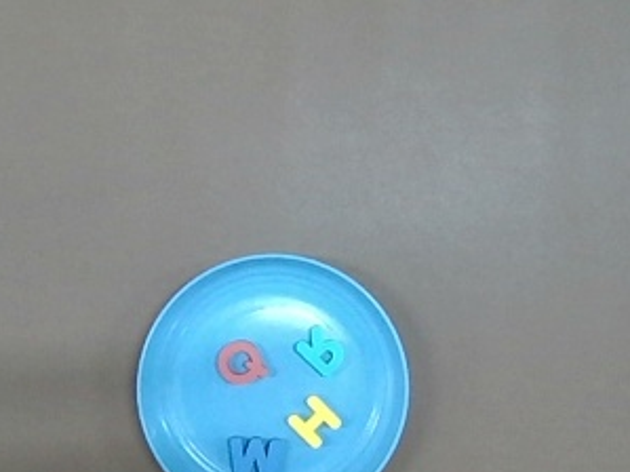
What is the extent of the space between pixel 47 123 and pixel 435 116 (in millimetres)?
292

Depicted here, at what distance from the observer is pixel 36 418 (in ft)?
1.993

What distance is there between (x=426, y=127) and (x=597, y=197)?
13.9 cm

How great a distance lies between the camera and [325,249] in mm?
615

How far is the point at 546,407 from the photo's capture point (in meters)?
0.615

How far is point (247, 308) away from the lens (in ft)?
1.996

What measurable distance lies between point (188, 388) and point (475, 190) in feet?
0.858

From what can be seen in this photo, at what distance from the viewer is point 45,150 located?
61.3cm

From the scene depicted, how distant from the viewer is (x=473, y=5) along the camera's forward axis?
62.3 centimetres

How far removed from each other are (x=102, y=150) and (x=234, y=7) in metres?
0.147

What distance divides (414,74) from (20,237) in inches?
12.63

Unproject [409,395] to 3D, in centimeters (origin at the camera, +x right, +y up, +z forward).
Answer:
(6.9, -11.6, 59.0)

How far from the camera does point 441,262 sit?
61.6 cm

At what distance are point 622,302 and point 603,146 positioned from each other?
0.390 feet

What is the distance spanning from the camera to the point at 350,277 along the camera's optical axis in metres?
0.615

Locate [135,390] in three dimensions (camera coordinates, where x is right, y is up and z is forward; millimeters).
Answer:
(-135, -117, 610)

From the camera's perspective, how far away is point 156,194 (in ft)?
2.014

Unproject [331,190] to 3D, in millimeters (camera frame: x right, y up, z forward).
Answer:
(12, 33, 616)
